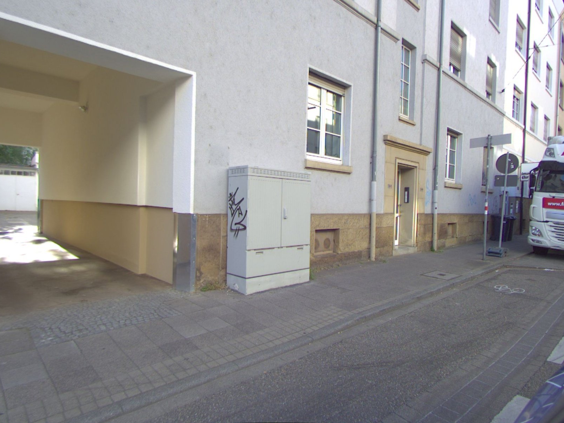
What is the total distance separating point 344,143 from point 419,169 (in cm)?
338

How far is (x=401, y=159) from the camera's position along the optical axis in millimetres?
9295

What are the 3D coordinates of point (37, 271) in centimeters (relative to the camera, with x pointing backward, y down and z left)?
(-614, 102, 431)

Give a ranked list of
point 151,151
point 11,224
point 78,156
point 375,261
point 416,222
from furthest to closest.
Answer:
point 11,224 → point 416,222 → point 78,156 → point 375,261 → point 151,151

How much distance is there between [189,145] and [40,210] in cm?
1047

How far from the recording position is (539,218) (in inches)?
430

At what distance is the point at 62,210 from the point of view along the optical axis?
34.4 feet

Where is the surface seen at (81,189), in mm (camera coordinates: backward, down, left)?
(-8701, -529, 5015)

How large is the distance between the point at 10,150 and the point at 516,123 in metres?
38.5

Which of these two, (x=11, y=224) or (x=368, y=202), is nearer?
(x=368, y=202)

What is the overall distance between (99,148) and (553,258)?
1269 centimetres

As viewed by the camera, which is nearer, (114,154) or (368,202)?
(114,154)

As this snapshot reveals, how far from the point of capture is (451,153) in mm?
12676

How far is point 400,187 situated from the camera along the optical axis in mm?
10334

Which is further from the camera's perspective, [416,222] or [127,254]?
[416,222]

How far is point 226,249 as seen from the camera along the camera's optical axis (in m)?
5.49

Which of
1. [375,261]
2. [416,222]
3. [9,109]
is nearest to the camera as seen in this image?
[375,261]

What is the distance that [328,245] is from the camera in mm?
7542

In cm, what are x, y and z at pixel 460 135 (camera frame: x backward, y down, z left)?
(-1251, -258, -634)

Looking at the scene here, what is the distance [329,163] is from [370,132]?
179 cm

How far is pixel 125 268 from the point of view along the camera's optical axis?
21.6ft

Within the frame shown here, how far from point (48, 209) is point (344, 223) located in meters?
10.3

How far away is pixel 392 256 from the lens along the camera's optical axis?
8819 millimetres
